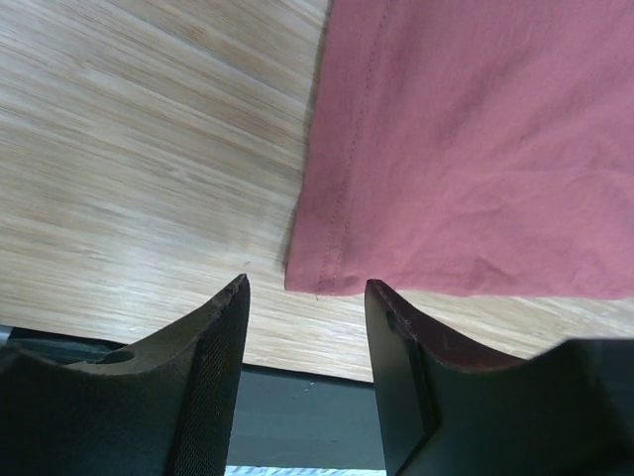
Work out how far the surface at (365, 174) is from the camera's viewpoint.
15.3 centimetres
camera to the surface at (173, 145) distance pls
13.1 centimetres
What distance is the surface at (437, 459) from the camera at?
7.1 centimetres
